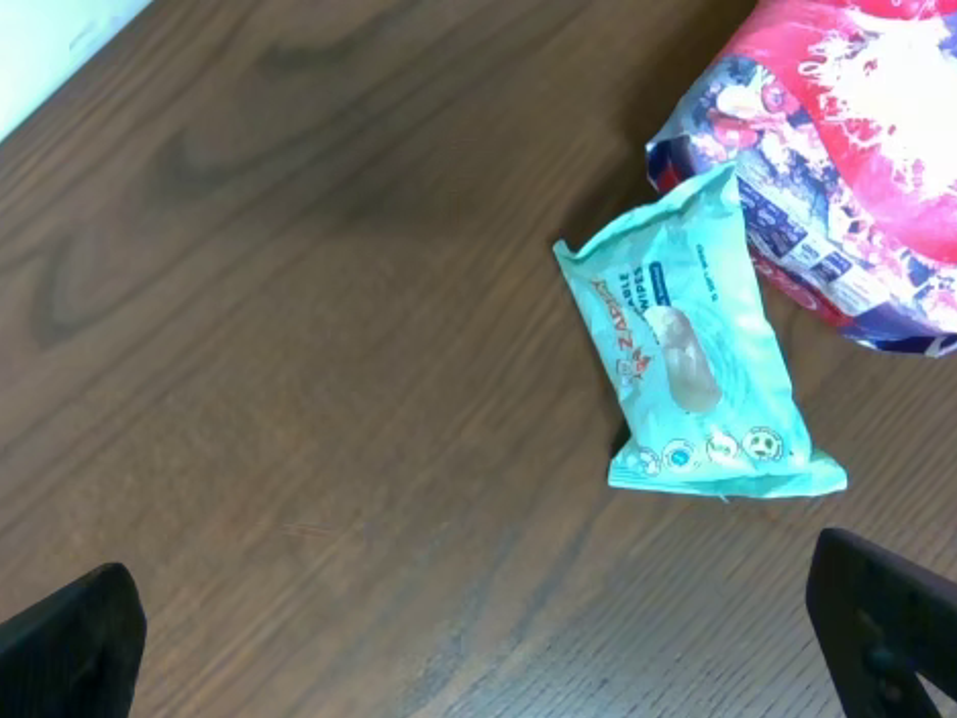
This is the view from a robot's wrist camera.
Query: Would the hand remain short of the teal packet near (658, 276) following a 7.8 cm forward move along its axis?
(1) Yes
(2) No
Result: 1
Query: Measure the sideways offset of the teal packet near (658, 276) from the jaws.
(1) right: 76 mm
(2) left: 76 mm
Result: 1
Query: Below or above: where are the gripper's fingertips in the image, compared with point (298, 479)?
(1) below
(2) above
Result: 1
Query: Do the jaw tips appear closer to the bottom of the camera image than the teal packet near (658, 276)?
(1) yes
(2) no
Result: 1
